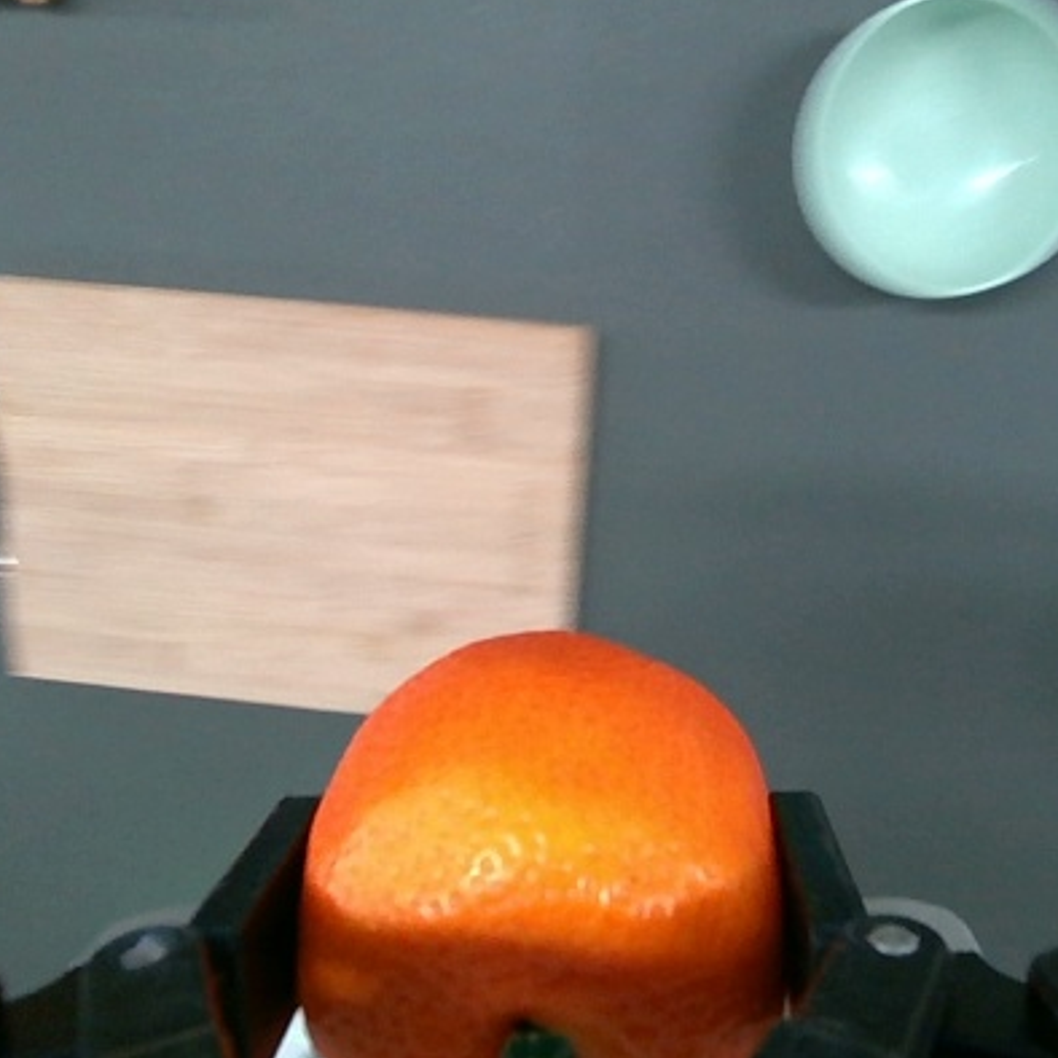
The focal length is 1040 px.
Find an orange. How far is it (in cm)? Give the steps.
Position in the image: (541, 908)
Opposite edges: (307, 876), (777, 876)
Size in pixels = 777 - 307 = 470 px
Physical size ≈ 5.9 cm
Distance from the camera = focal length · physical size / size in pixels = 1040 · 5.9 / 470 = 13.1 cm
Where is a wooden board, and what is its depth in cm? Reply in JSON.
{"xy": [277, 503], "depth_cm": 57.9}
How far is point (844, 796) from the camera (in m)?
0.633
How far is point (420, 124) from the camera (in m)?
0.528
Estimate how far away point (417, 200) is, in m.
0.540
